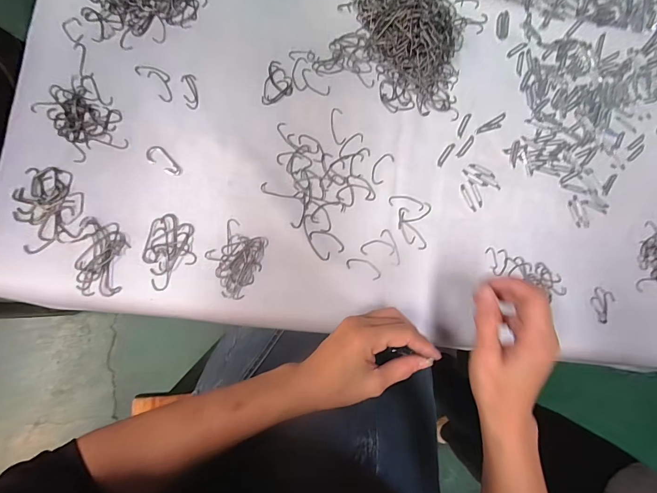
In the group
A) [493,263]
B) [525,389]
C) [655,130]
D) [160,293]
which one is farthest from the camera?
[655,130]

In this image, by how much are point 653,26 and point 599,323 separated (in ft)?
1.304

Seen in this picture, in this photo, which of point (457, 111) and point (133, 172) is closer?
point (133, 172)

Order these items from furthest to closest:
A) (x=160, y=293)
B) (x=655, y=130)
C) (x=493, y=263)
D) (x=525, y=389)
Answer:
(x=655, y=130), (x=493, y=263), (x=160, y=293), (x=525, y=389)

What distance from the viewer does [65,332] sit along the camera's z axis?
1.031 metres

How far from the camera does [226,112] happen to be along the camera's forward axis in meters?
0.375

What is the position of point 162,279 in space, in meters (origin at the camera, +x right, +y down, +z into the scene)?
(-0.162, 0.033, 0.346)

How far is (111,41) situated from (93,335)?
3.120 ft

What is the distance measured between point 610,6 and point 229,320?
611 mm

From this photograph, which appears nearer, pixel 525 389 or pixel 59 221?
pixel 525 389

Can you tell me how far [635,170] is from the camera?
0.412m

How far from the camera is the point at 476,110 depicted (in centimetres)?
40.3

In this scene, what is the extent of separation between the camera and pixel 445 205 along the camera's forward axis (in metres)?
0.387

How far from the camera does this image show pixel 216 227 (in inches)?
14.13

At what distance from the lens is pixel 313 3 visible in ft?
1.319

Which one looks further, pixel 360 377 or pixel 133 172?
pixel 133 172

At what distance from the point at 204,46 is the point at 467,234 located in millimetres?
352

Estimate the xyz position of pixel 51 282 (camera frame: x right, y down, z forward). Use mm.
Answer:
(-257, 34, 336)

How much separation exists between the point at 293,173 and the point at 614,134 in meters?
0.401

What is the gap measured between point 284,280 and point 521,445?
0.829ft

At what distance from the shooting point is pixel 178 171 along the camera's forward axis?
0.361 m

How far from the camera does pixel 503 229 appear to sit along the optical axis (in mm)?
390

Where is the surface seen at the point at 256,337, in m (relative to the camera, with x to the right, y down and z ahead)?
(-0.089, 0.116, 0.436)
